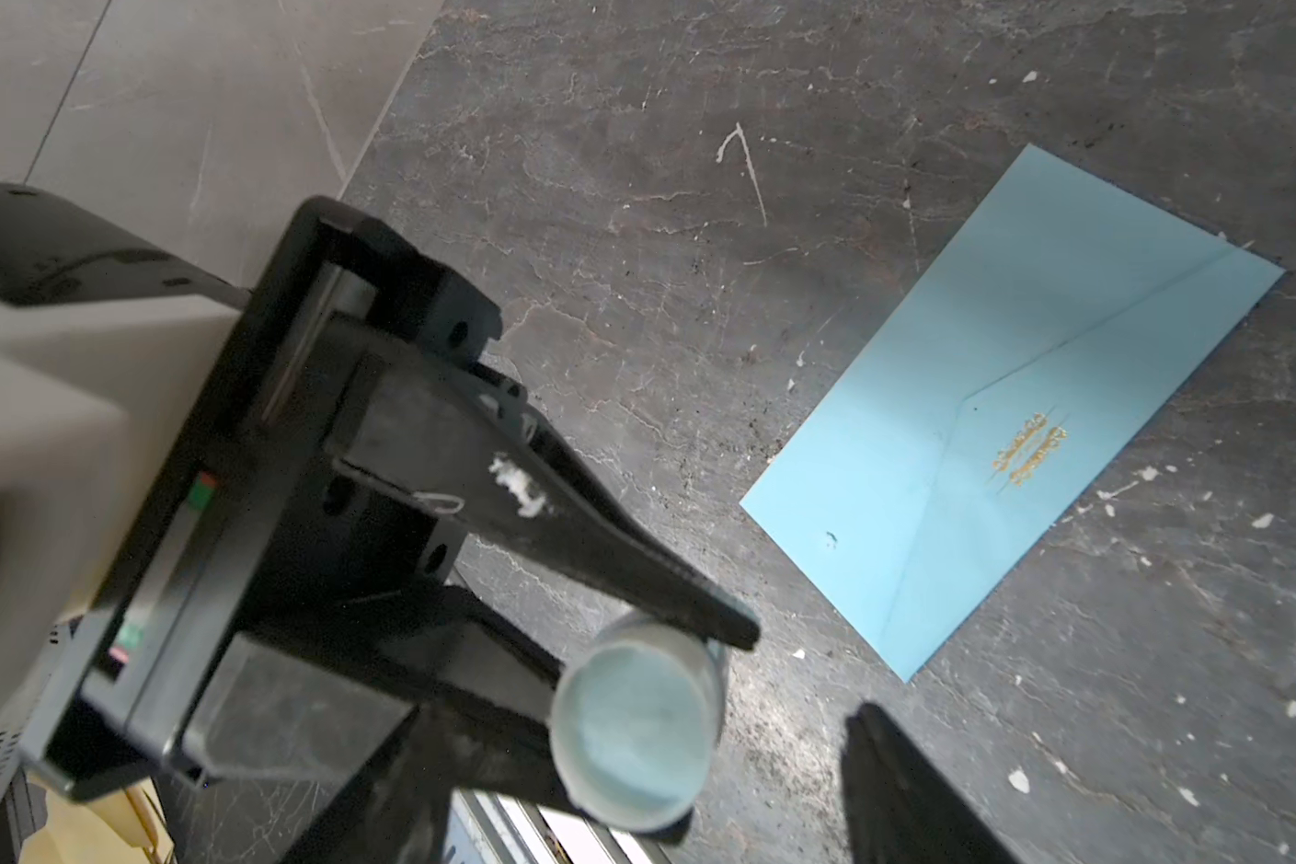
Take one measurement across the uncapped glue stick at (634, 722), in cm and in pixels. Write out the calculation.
Physical size: about 2.4 cm
Opposite edges: (555, 694), (715, 752)
Apparent size = sqrt((715 - 555)^2 + (752 - 694)^2) = 170 px
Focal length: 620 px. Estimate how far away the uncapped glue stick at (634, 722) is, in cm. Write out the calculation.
Depth = focal length * physical size / apparent size = 620 * 2.4 / 170 = 8.8 cm
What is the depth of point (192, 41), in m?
0.523
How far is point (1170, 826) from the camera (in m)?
0.232
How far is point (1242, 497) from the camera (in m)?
0.240
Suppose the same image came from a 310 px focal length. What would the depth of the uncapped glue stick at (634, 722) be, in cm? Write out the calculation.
Depth = focal length * physical size / apparent size = 310 * 2.4 / 170 = 4.4 cm
